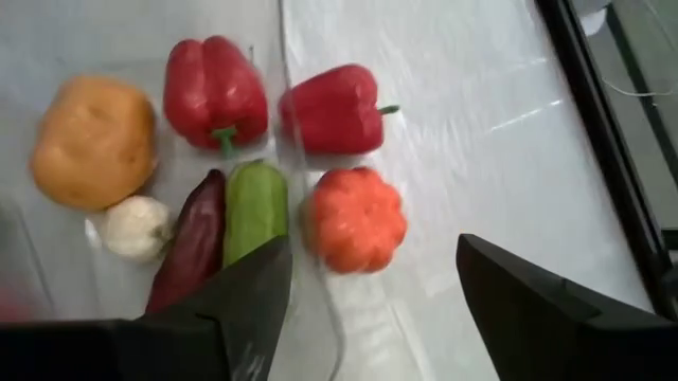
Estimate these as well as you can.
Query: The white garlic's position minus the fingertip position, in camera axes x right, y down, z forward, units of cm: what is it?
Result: (-14.6, 0.4, 11.6)
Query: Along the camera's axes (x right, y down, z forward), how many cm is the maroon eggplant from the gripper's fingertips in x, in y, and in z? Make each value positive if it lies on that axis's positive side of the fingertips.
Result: (-11.2, 1.7, 12.4)
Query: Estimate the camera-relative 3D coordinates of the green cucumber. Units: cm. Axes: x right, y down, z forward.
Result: (-6.0, 0.9, 23.9)
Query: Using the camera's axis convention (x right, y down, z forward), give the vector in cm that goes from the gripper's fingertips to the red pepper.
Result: (-9.4, -8.5, 11.4)
